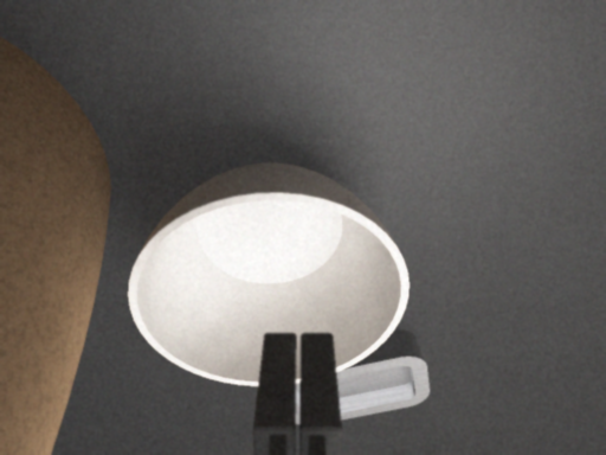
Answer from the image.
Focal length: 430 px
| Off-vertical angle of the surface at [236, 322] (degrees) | 22 |
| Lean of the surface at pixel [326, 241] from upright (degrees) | 90 |
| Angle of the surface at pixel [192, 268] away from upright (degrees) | 27 |
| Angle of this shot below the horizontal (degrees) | 52 |
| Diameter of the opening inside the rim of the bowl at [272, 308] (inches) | 3.5 |
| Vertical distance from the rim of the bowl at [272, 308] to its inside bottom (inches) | 1.6 |
